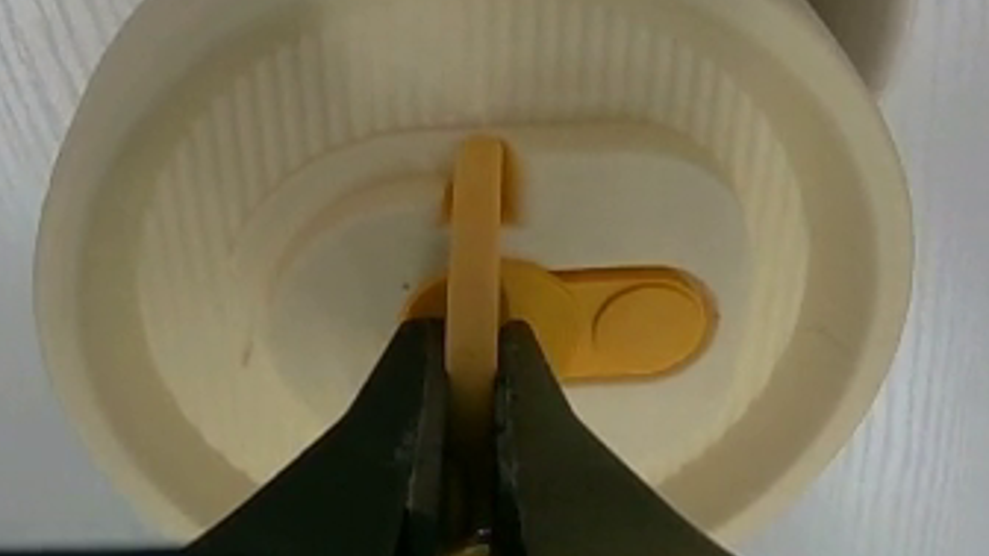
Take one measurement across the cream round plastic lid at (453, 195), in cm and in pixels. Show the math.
Physical size ≈ 10.7 cm
Opposite edges: (48, 195), (905, 195)
Size in the image = 905 − 48 = 857 px
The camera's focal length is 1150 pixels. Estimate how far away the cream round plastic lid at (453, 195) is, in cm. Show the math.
Distance from the camera = focal length × physical size ÷ size in the image = 1150 × 10.7 ÷ 857 = 14.4 cm
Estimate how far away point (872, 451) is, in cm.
31.7
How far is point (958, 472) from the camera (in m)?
0.325
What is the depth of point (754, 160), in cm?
14.2
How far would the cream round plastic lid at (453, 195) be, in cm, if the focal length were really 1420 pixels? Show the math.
Distance from the camera = focal length × physical size ÷ size in the image = 1420 × 10.7 ÷ 857 = 17.7 cm
